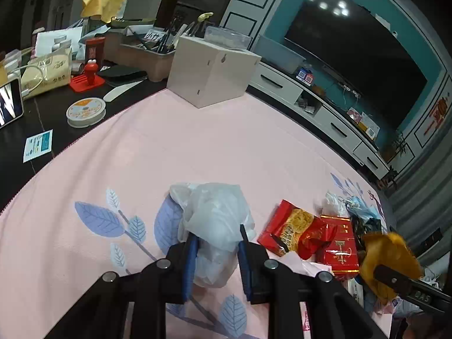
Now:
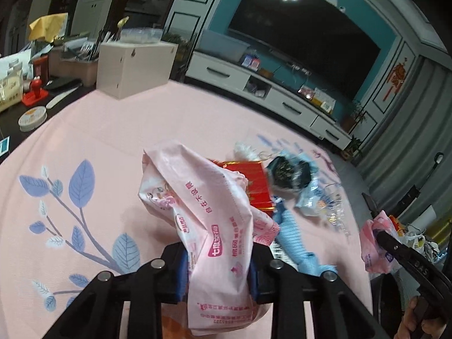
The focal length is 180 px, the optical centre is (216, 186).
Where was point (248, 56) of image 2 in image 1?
[302, 69]
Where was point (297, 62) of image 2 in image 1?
[348, 83]
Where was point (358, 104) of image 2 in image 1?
[400, 135]
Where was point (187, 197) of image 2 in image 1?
hidden
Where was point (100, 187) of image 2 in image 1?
hidden
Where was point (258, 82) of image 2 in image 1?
[310, 98]
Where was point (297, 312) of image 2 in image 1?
on the gripper
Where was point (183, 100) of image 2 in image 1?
[264, 121]
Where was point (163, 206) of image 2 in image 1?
hidden
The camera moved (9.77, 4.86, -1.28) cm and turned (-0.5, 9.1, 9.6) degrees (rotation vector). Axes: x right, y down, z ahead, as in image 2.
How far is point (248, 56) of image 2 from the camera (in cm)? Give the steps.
Match in image 1: (302, 69)
Lens distortion: too large to triangulate
Depth ≈ 139.8 cm
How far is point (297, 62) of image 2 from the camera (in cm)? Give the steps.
Match in image 1: (348, 83)
Lens distortion: too large to triangulate
Depth ≈ 146.0 cm
